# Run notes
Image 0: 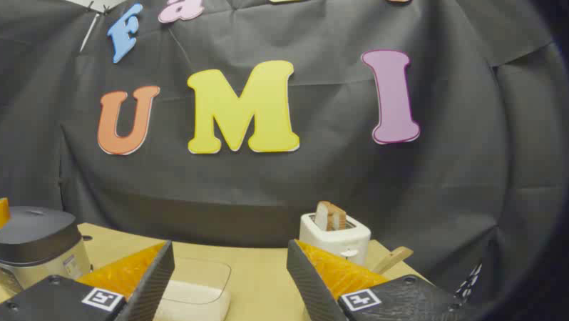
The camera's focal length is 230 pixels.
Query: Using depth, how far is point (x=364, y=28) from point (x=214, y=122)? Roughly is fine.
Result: 0.62 metres
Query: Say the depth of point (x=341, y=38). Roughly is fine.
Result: 0.66 metres
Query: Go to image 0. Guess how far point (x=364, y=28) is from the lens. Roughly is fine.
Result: 0.64 metres
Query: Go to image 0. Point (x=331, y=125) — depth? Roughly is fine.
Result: 0.65 metres
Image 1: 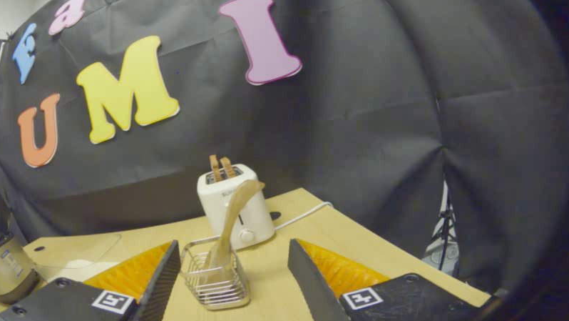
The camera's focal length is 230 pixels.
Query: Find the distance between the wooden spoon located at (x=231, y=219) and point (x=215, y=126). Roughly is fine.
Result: 0.43 metres
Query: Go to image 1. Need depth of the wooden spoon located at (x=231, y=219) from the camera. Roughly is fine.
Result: 0.25 metres
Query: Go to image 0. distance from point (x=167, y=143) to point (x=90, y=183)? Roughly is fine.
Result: 0.48 metres
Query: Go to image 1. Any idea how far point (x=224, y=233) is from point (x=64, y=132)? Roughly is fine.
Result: 0.81 metres
